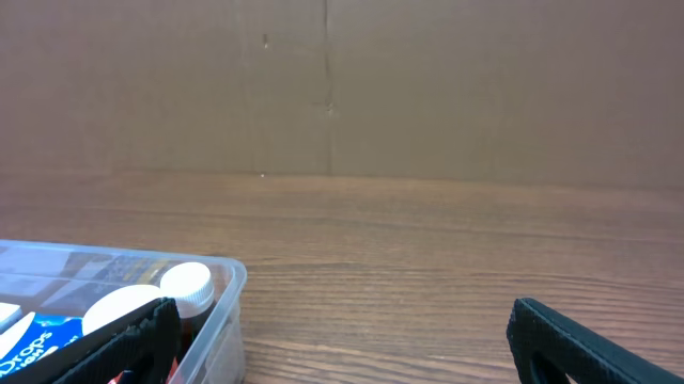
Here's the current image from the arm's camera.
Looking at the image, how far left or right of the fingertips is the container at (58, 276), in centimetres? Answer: left 23.9 centimetres
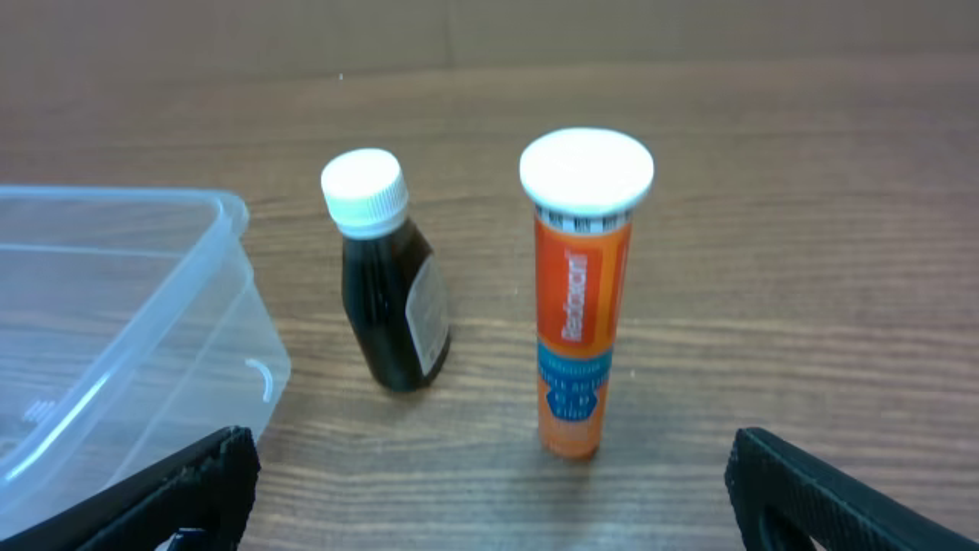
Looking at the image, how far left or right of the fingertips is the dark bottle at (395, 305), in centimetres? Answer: left 3.7 centimetres
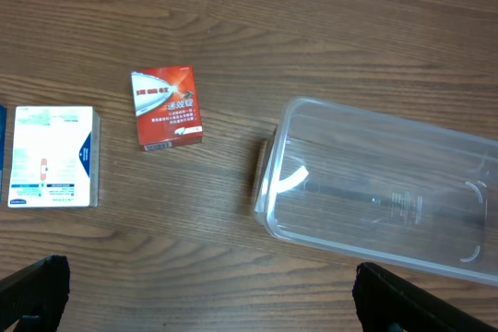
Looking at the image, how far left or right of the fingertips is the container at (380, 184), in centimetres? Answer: right 21.3 centimetres
